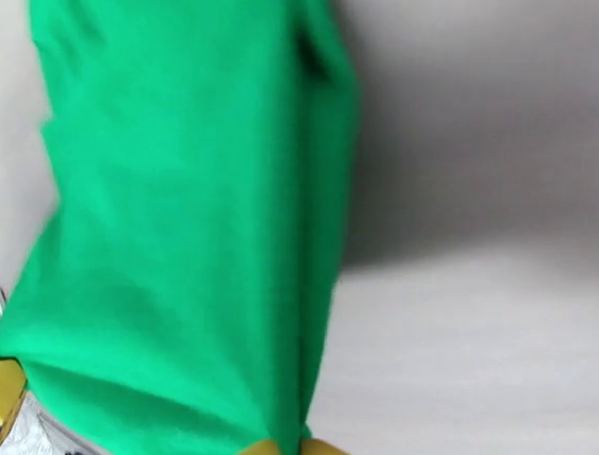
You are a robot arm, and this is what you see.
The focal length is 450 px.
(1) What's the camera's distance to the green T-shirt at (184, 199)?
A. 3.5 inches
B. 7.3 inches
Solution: B.
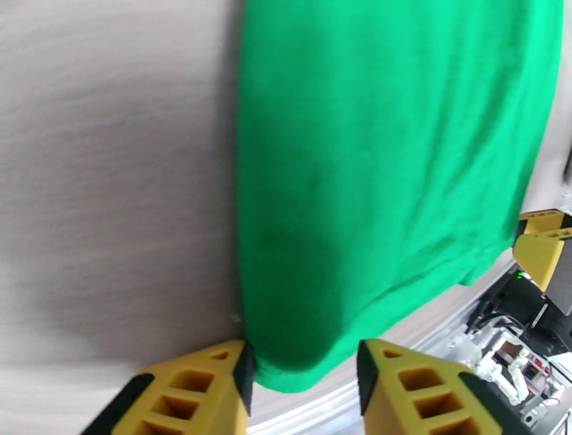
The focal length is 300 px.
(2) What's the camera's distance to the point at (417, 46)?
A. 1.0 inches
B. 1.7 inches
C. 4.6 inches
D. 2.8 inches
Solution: D.
